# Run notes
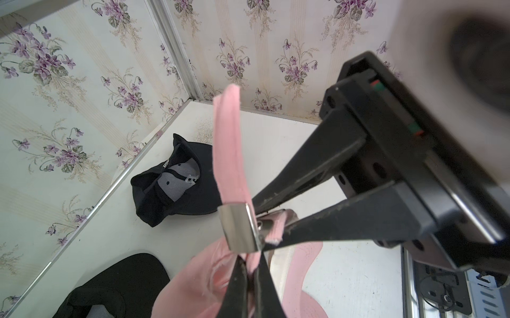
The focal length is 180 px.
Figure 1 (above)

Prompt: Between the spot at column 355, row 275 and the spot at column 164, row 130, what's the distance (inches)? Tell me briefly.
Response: Close to 26.5 inches.

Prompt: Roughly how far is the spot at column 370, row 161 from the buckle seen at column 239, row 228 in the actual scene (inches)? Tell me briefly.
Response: 2.9 inches or so.

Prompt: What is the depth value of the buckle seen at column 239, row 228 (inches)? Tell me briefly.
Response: It's 3.2 inches away.

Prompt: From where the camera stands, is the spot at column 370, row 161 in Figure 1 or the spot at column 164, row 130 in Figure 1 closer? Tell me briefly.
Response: Going with the spot at column 370, row 161 in Figure 1.

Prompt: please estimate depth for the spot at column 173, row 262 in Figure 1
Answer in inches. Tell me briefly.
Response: Close to 15.3 inches.

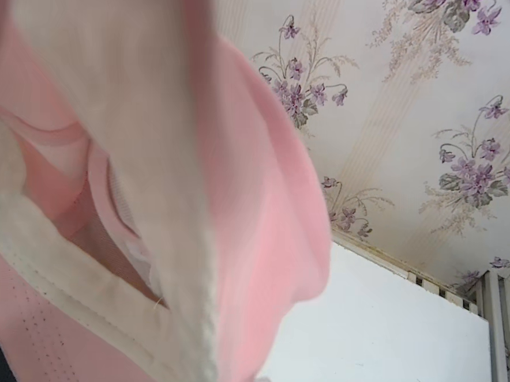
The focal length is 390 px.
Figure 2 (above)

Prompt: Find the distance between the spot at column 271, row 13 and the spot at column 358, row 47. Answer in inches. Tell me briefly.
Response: I get 4.2 inches.

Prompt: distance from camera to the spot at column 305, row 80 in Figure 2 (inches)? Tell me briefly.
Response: 19.1 inches or so.

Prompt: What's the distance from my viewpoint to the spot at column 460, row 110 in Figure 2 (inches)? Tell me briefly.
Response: The depth is 17.4 inches.

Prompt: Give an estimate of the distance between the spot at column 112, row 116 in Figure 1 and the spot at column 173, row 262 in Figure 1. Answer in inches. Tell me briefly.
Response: 16.7 inches or so.

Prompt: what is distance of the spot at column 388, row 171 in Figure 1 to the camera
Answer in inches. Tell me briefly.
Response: It's 3.2 inches away.

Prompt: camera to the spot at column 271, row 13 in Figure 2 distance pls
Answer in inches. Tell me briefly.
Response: That's 17.9 inches.

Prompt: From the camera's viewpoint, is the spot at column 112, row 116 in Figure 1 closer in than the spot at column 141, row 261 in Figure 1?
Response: no

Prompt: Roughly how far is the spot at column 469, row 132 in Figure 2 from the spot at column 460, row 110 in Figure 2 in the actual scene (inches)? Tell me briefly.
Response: Straight line: 1.0 inches.

